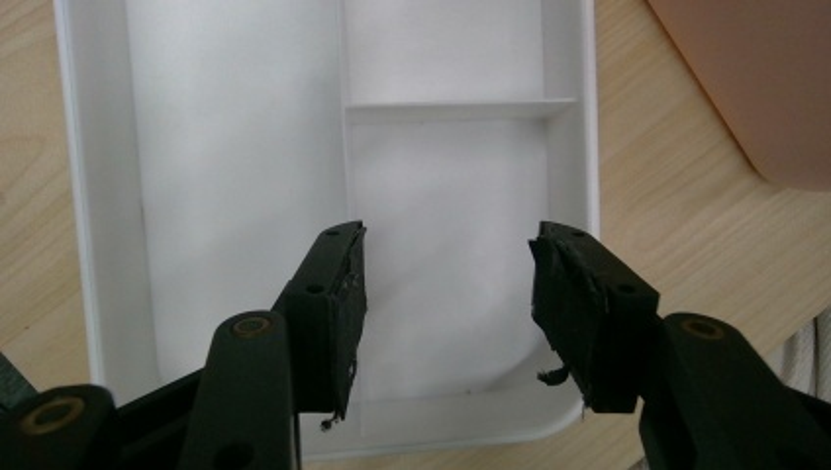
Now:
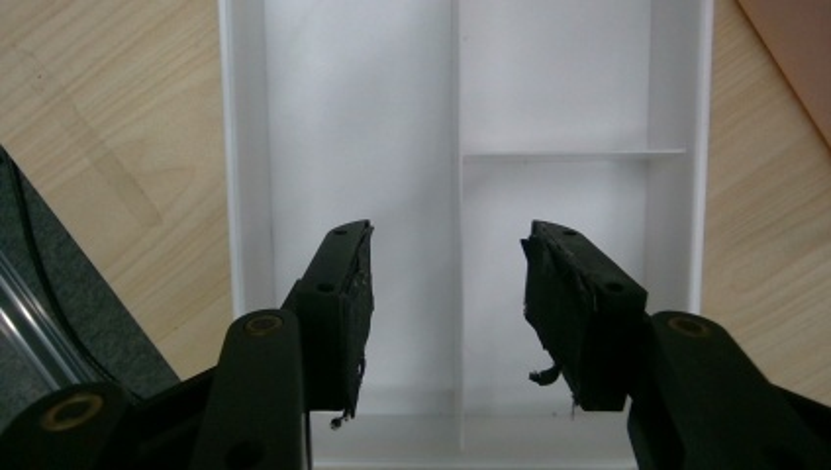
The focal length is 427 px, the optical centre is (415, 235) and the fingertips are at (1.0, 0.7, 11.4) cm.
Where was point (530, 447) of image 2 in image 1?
[438, 427]
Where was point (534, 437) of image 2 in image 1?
[444, 416]
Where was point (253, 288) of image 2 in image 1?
[113, 283]
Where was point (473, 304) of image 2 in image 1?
[373, 275]
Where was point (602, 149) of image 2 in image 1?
[497, 100]
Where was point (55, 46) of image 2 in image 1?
out of view
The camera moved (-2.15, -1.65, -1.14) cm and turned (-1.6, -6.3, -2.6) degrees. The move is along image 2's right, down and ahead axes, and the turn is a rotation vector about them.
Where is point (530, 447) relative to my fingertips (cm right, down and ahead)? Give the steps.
Same point in image 1: (438, 427)
Lens distortion: small
With the camera's turn undone = (438, 427) rotated by (1.6, 6.3, 2.6) degrees = (476, 417)
Parallax in x = 476 - 530 = -54 px
Pixels from centre = 476 - 415 = 61 px
Depth = (focal length * move right - pixels from centre * move ahead) / parallax = (427 * (-2.15) - 61 * (-1.14)) / (-54) = (-918.05 - (-69.54)) / (-54) = -848.51 / (-54) = 15.7 cm
Right of the camera = (x - centre x) * depth / focal length = (530 - 415) * 15.7 / 427 = 4.2 cm
Down from the camera = (y - centre y) * depth / focal length = (447 - 235) * 15.7 / 427 = 7.8 cm
Offset = (right, down, depth) - fingertips = (4.2, 7.8, 15.7) - (1.0, 0.7, 11.4) = (3.2, 7.1, 4.3) cm
Between the fingers? no
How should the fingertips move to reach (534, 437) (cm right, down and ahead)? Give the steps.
Same point in image 1: (444, 416)
Lens distortion: small
With the camera's turn undone = (444, 416) rotated by (1.6, 6.3, 2.6) degrees = (483, 406)
Parallax in x = 483 - 534 = -51 px
Pixels from centre = 483 - 415 = 68 px
Depth = (focal length * move right - pixels from centre * move ahead) / parallax = (427 * (-2.15) - 68 * (-1.14)) / (-51) = (-918.05 - (-77.52)) / (-51) = -840.53 / (-51) = 16.5 cm
Right of the camera = (x - centre x) * depth / focal length = (534 - 415) * 16.5 / 427 = 4.6 cm
Down from the camera = (y - centre y) * depth / focal length = (437 - 235) * 16.5 / 427 = 7.8 cm
Offset = (right, down, depth) - fingertips = (4.6, 7.8, 16.5) - (1.0, 0.7, 11.4) = (3.6, 7.1, 5.1) cm
Between the fingers? no
